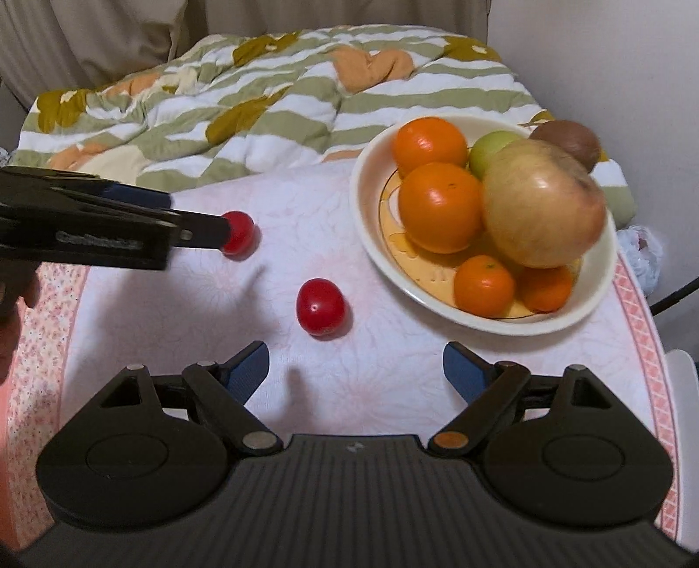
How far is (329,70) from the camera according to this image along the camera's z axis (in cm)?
63.5

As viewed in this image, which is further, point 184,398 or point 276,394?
point 276,394

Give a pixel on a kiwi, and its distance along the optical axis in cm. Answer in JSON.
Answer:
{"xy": [568, 142], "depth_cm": 18.7}

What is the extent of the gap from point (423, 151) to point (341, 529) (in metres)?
0.223

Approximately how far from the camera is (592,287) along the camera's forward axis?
169 millimetres

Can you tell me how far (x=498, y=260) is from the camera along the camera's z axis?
188 mm

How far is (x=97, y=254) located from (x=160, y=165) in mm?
606

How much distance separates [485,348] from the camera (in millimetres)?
184

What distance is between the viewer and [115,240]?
0.104m

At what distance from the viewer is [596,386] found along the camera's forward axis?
6.8 cm

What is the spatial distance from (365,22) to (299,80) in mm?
720

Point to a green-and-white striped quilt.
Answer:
[271,101]

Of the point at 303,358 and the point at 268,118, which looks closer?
the point at 303,358

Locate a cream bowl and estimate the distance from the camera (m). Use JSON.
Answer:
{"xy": [371, 227], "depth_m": 0.205}

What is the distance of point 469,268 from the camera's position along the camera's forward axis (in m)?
0.176

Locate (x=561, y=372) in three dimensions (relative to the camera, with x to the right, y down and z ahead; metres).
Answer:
(0.132, 0.066, 0.169)

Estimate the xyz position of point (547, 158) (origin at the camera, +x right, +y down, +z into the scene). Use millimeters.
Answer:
(94, -54, 132)

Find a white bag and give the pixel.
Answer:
(642, 254)

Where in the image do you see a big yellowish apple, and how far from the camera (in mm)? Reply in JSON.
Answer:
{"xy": [544, 206], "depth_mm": 129}

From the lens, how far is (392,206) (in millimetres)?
235

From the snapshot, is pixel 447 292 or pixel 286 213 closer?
pixel 447 292

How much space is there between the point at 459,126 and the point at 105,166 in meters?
0.738
